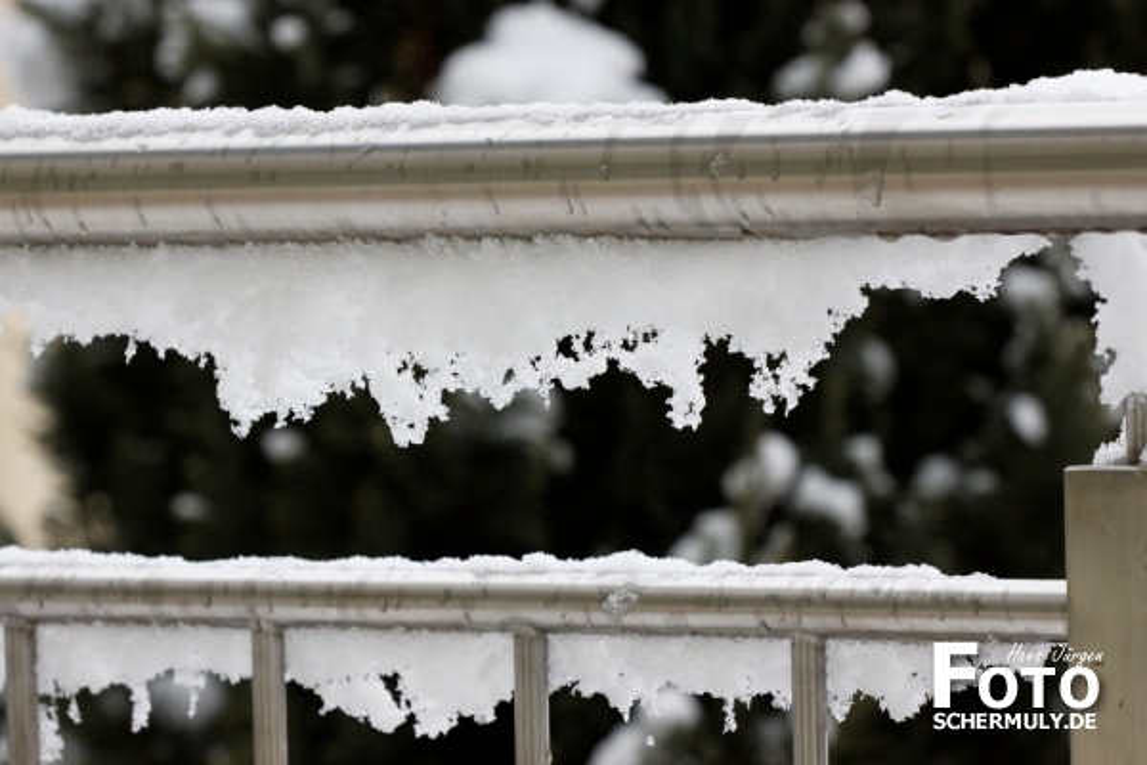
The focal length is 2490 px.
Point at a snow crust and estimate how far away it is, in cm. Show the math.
Pixel: (671, 668)
Opposite edges: (549, 664), (790, 674)
Span in the image = sqrt((790 - 549)^2 + (674 - 664)^2) = 241 px
Actual span: about 11.0 cm
Depth = focal length * actual span / span in the image = 2490 * 11.0 / 241 = 113.7 cm
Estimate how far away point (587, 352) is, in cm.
103.5
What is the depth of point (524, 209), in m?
0.98
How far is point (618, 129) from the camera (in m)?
0.98
